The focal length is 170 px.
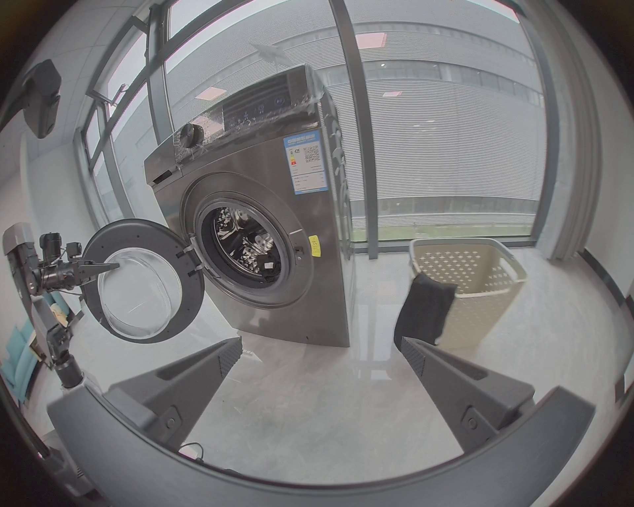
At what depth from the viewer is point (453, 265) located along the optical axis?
566 millimetres

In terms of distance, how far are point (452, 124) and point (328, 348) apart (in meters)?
1.34

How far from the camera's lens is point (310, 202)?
33.0 centimetres

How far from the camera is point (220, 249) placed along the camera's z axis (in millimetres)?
569

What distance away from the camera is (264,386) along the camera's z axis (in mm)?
528

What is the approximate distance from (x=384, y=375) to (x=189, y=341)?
37.60 inches

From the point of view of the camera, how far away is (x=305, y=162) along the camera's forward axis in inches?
11.35

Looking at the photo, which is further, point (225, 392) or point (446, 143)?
point (446, 143)

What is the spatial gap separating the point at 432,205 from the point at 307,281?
1003mm

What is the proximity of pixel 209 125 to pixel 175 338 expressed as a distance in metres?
1.07

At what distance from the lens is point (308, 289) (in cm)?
46.8

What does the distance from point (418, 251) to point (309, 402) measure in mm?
652

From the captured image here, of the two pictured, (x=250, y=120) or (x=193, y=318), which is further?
(x=193, y=318)

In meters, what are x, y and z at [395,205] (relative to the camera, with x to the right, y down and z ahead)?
(0.504, -0.306, 1.024)

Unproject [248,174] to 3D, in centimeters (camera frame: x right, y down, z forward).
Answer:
(-14.4, -16.4, 32.4)

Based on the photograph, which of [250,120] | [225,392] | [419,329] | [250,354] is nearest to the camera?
[250,120]

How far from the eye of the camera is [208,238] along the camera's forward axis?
50.7cm

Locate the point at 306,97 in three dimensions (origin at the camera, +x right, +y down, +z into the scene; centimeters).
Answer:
(-1.8, -25.0, 21.7)

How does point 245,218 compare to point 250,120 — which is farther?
point 245,218

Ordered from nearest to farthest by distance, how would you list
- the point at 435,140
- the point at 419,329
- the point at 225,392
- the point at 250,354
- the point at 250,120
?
the point at 250,120 → the point at 419,329 → the point at 225,392 → the point at 250,354 → the point at 435,140

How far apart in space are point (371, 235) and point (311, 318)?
2.193 feet

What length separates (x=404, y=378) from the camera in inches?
18.46

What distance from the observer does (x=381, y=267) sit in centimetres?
101.8
